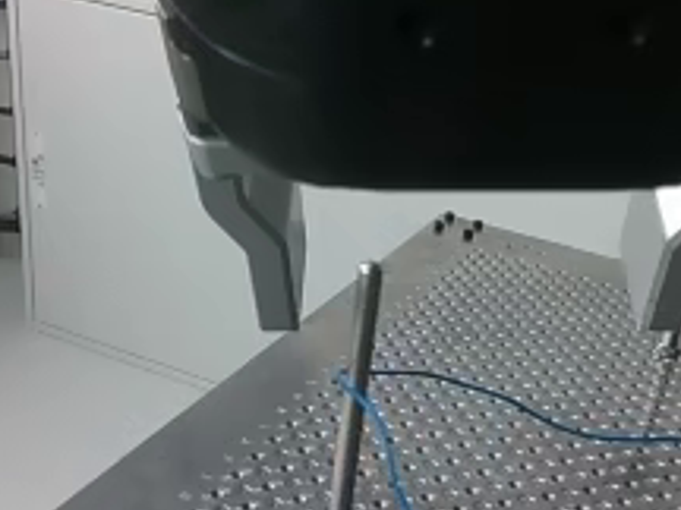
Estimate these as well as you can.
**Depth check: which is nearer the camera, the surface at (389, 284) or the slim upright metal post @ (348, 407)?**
The slim upright metal post @ (348, 407) is the nearer one.

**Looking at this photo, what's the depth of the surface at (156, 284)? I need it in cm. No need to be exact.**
It's roughly 180cm from the lens.

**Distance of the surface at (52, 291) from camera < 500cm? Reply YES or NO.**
YES

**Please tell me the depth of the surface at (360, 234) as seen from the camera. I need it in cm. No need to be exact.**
Estimated at 155cm.

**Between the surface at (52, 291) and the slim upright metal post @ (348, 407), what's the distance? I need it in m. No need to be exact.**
Looks like 1.57m.

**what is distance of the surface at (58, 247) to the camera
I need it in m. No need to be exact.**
1.88m.

